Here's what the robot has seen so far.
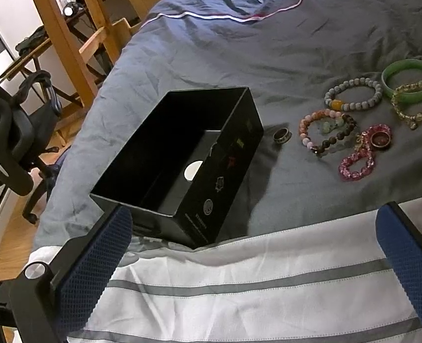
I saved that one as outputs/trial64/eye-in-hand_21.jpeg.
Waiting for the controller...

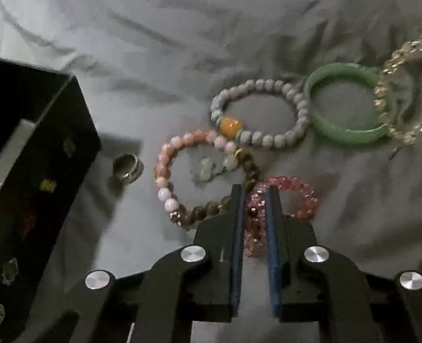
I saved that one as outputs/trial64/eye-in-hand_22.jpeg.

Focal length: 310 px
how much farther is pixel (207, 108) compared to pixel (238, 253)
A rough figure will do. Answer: 13 cm.
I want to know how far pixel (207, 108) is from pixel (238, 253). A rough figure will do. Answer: 14 cm.
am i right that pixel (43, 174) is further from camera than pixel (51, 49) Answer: Nope.
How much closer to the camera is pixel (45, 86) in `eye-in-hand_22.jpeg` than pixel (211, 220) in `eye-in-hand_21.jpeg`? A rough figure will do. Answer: 11 cm.
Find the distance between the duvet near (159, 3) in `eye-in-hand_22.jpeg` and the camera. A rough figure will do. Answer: 26 cm.
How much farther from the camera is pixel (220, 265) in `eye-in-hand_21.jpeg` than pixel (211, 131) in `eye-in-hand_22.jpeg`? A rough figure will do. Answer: 6 cm.
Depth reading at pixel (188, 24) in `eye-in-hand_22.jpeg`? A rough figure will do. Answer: 24 cm.
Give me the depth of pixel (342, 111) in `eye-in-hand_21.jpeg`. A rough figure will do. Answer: 32 cm.
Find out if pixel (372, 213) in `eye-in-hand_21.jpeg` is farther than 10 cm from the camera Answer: Yep.
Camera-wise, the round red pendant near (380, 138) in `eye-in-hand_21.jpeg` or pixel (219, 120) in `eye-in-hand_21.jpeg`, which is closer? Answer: The round red pendant near (380, 138) in `eye-in-hand_21.jpeg`.
